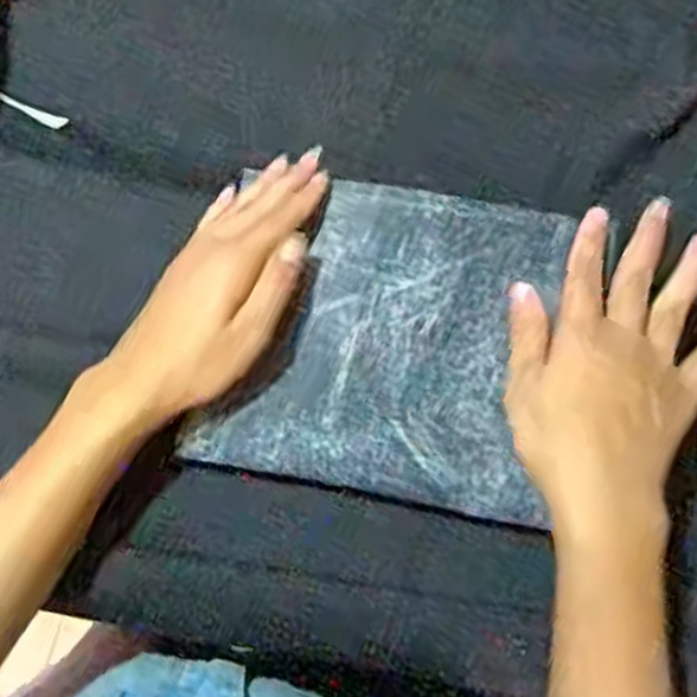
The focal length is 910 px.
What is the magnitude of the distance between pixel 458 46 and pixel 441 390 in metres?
0.225

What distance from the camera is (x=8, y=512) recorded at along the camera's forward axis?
0.403 metres

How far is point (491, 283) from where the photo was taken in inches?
18.67

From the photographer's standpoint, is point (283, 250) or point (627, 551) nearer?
point (627, 551)

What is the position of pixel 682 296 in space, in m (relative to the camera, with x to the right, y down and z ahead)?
(0.164, -0.026, 0.460)

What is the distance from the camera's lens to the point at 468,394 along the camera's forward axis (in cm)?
46.4

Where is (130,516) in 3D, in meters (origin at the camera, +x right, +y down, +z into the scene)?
(-0.112, 0.086, 0.461)

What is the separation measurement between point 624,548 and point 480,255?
16.1 cm

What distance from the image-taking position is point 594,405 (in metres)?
0.426

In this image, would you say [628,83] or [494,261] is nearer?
[494,261]

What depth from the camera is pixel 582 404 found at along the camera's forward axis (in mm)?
425

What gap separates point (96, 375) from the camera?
0.430m

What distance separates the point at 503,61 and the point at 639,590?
31.9 cm

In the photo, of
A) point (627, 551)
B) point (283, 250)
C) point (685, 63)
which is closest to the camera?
point (627, 551)

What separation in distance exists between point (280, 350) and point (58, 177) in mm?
176

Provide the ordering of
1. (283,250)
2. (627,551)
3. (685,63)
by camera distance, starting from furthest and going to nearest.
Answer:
(685,63) > (283,250) > (627,551)

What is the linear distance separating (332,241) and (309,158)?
46mm

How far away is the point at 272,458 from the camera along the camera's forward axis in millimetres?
450

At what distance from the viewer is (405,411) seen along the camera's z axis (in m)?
0.461

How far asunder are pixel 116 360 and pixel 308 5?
10.46 inches

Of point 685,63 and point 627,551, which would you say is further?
point 685,63

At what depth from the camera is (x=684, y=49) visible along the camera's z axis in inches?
21.43

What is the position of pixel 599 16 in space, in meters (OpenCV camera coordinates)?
(0.149, -0.199, 0.549)
